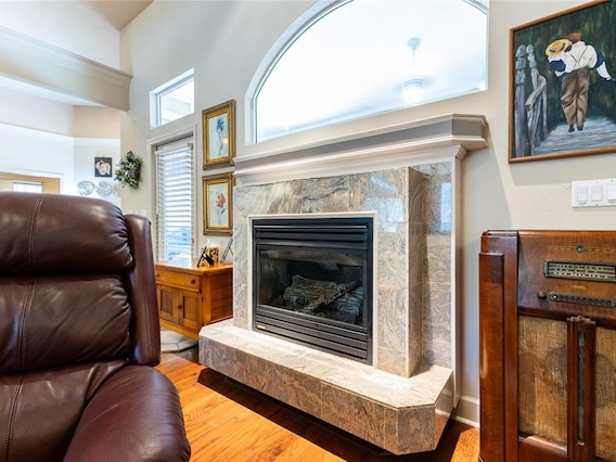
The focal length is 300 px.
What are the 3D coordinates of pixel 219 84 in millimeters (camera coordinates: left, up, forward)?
(857, 1434, 2904)

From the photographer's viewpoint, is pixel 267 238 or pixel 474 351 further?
pixel 267 238

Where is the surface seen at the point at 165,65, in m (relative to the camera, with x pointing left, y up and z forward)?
(1.67, 1.94, 3.51)

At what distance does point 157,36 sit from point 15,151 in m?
4.01

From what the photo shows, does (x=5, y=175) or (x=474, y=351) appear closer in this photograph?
(x=474, y=351)

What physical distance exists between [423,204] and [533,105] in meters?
0.70

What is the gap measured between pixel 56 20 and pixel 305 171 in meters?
3.86

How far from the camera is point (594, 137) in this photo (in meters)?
1.31

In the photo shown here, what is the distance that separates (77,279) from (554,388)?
1.83 metres

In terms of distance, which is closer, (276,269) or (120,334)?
(120,334)

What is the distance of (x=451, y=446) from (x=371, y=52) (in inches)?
97.4

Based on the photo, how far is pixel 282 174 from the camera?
2.28 m

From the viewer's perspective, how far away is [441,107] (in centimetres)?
170

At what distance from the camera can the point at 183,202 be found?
11.3 feet

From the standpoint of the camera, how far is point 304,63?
2.45 meters

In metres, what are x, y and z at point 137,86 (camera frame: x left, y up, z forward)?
(2.22, 1.89, 3.91)

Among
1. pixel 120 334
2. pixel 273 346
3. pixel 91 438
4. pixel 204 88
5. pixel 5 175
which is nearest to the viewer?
pixel 91 438

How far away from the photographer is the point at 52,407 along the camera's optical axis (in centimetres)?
87

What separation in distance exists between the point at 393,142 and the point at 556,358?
1.26 meters

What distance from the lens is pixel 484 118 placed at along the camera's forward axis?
157 centimetres

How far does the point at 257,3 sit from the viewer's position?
8.46 feet

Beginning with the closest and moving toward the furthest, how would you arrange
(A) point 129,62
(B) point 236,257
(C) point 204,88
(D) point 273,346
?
(D) point 273,346 < (B) point 236,257 < (C) point 204,88 < (A) point 129,62

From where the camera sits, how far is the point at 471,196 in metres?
1.64
